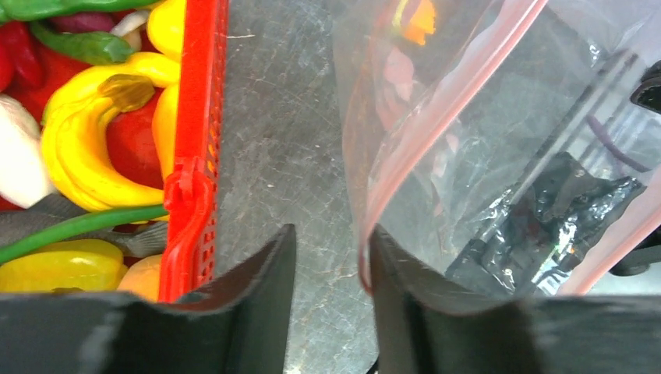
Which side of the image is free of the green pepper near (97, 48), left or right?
right

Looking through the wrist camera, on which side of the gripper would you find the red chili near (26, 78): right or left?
left

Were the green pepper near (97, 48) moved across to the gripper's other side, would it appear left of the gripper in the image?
no

